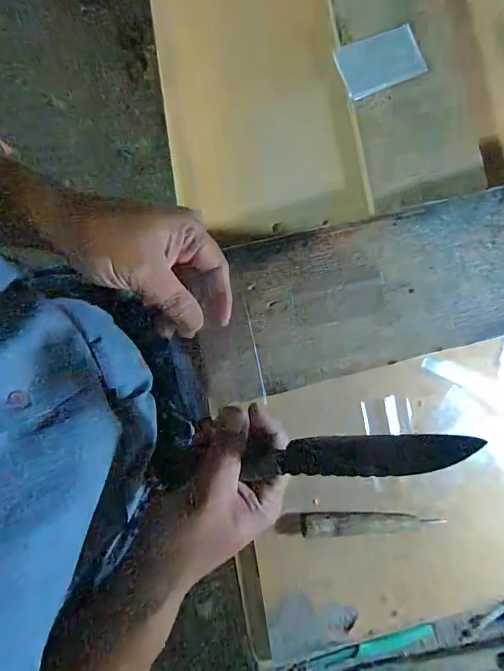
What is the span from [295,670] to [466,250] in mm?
554

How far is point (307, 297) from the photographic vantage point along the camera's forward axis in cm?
47.7

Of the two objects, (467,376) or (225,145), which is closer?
(467,376)

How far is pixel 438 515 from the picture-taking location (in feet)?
1.716

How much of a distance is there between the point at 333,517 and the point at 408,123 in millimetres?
502

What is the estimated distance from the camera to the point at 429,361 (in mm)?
520

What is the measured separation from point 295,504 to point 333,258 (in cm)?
29.9

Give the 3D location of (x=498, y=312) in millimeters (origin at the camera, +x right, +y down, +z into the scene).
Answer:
(299, -30, 461)

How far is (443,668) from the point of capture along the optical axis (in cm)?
54.0

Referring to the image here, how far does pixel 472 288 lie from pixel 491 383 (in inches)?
5.61

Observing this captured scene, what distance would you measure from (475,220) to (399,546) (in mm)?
417

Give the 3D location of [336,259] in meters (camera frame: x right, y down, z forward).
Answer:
(0.102, -0.093, 0.469)

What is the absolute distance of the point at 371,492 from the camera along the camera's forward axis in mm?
526

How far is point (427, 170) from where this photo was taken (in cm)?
48.5

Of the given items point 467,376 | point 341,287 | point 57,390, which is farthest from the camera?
point 467,376

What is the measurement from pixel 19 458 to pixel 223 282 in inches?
6.46

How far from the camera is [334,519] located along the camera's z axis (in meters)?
0.504

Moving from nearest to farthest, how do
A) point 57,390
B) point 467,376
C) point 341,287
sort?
point 57,390, point 341,287, point 467,376

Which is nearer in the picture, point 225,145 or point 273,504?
point 273,504

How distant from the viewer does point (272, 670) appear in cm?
54.9

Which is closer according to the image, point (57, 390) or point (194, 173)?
point (57, 390)

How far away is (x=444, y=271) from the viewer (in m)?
0.464

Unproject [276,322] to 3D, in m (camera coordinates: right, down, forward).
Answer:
(0.032, -0.019, 0.485)
